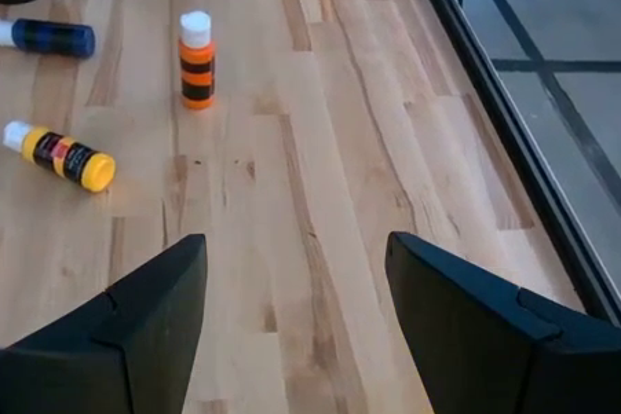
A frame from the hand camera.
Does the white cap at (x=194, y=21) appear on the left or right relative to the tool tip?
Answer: The white cap at (x=194, y=21)? left.
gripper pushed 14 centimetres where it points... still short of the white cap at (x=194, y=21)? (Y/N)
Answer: Y
